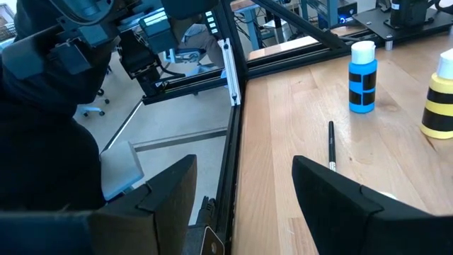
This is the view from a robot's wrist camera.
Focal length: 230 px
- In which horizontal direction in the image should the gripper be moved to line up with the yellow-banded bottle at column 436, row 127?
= right
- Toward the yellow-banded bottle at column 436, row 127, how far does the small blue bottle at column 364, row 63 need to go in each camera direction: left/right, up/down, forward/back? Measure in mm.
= 58 right, 84 down and 41 back
